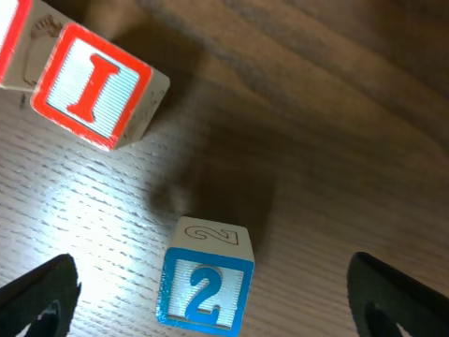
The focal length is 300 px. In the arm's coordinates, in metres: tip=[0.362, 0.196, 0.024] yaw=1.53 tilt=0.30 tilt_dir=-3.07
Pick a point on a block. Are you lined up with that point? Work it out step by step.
Block: at (209, 256)
Going straight down, the gripper lands at: (207, 272)
Gap right in the image: about 0.001 m
Gap up in the image: about 0.005 m
Image right, in the arm's axes = (cos(yaw), sin(yaw)) = (cos(1.53), sin(1.53)) = (0.041, 0.999)
Image up, in the arm's axes = (-sin(yaw), cos(yaw)) = (-0.999, 0.041)
Move = gap right * image right + gap up * image up = 0.001 * (0.041, 0.999) + 0.005 * (-0.999, 0.041) = (-0.005, 0.001) m
Goal = tip + move = (0.362, 0.196) + (-0.005, 0.001) = (0.357, 0.197) m
Length of the move = sqrt((-0.005)^2 + 0.001^2) = 0.005 m
Lined up (within 0.02 m)? 0.005 < 0.02, so yes
